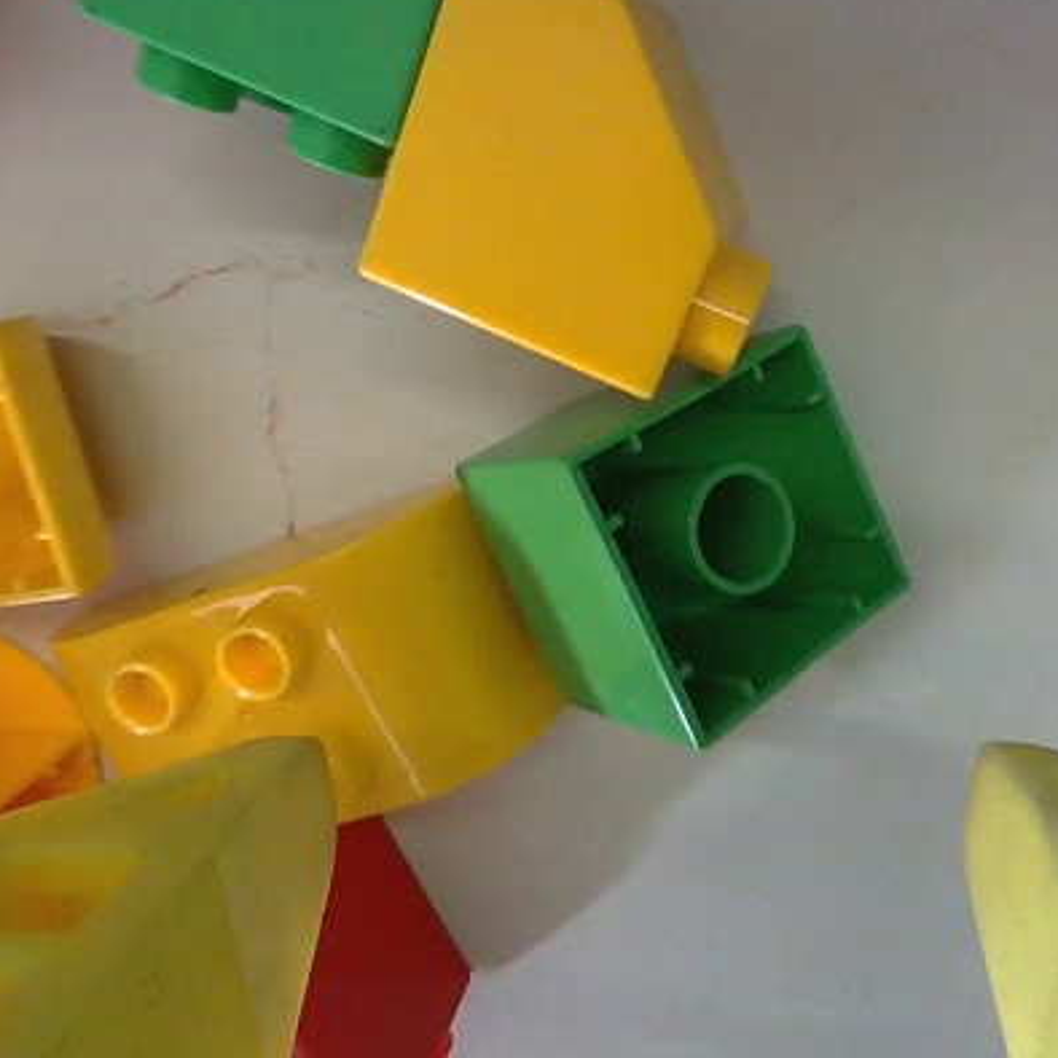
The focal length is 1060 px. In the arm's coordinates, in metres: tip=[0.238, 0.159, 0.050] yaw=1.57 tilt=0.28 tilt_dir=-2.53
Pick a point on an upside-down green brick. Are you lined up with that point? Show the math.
Upside-down green brick: at (699, 535)
Going straight down, the gripper lands at: (665, 743)
Offset right in the image ≈ 0.001 m
Offset up in the image ≈ 0.016 m
Image right, in the arm's axes = (cos(yaw), sin(yaw)) = (cos(1.57), sin(1.57)) = (0.001, 1.000)
Image up, in the arm's axes = (-sin(yaw), cos(yaw)) = (-1.000, 0.001)
Move = offset right * image right + offset up * image up = 0.001 * (0.001, 1.000) + 0.016 * (-1.000, 0.001) = (-0.016, 0.001) m
Goal = tip + move = (0.238, 0.159) + (-0.016, 0.001) = (0.222, 0.160) m
Distance to move = sqrt((-0.016)^2 + 0.001^2) = 0.016 m
Lined up (within 0.02 m)? 0.016 < 0.02, so yes
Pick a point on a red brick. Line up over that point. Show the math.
Red brick: at (396, 970)
Going straight down, the gripper lands at: (665, 743)
Offset right in the image ≈ -0.037 m
Offset up in the image ≈ -0.047 m
Image right, in the arm's axes = (cos(yaw), sin(yaw)) = (cos(1.57), sin(1.57)) = (0.001, 1.000)
Image up, in the arm's axes = (-sin(yaw), cos(yaw)) = (-1.000, 0.001)
Move = offset right * image right + offset up * image up = -0.037 * (0.001, 1.000) + (-0.047) * (-1.000, 0.001) = (0.047, -0.037) m
Goal = tip + move = (0.238, 0.159) + (0.047, -0.037) = (0.285, 0.122) m
Distance to move = sqrt(0.047^2 + (-0.037)^2) = 0.060 m
Lined up before moving (within 0.02 m)? 0.060 >= 0.02, so no
